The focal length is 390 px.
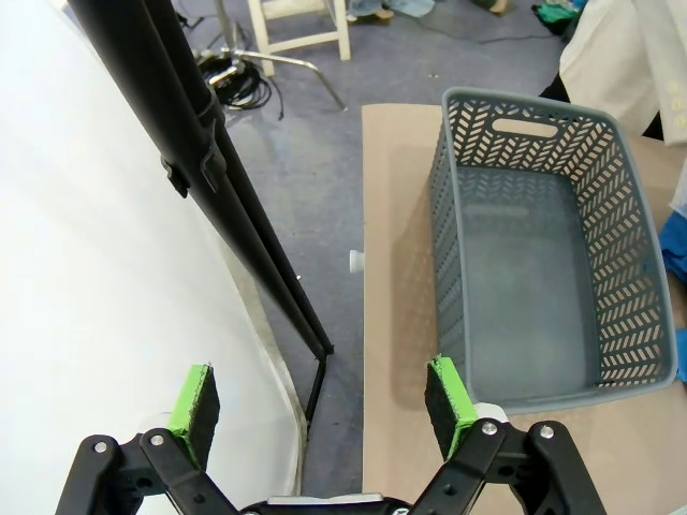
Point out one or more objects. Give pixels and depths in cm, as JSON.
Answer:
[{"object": "black stand", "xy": [216, 182], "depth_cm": 20.6}, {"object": "grey basket", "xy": [537, 247], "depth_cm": 42.0}]

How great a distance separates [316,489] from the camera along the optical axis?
3.647 feet

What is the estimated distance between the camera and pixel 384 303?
1.330 ft

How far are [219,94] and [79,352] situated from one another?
1.502 m

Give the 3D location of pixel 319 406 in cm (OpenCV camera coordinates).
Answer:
(-5.8, 45.7, 120.4)

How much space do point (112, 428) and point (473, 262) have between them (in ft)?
1.531

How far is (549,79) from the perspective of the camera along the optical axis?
164.2 cm

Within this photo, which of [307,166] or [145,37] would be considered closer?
[145,37]

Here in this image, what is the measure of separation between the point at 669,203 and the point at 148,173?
1.133 m

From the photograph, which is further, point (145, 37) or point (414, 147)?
point (414, 147)

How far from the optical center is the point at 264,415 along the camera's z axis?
919mm

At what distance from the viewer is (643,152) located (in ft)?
1.558

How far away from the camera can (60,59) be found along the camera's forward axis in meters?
0.600

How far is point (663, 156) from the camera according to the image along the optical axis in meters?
0.474

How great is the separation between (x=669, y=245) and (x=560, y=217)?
7.21 inches

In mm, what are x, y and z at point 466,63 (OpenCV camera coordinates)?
(633, -984, 1663)

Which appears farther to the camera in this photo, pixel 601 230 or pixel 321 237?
pixel 321 237

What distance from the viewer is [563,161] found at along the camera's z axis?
42.3 centimetres
